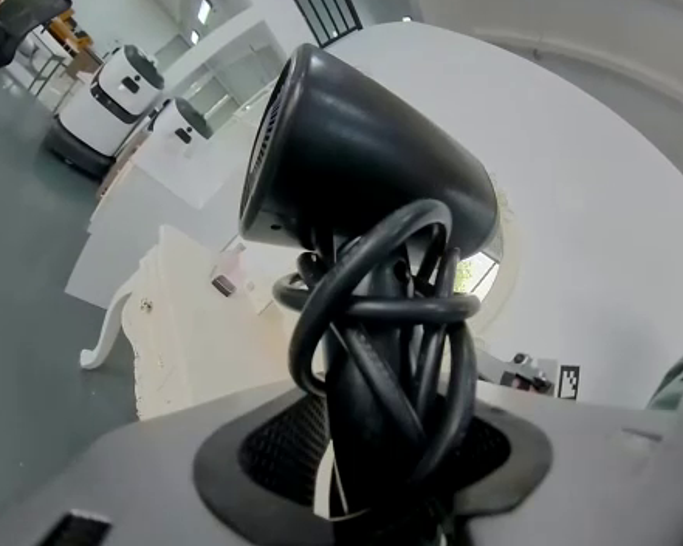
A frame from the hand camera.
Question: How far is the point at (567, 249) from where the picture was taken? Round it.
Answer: Around 51 cm.

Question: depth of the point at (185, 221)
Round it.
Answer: Around 100 cm.

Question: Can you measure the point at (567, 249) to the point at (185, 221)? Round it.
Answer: Around 150 cm.

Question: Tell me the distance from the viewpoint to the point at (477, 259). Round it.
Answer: Around 58 cm.

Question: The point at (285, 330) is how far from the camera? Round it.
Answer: Around 77 cm.

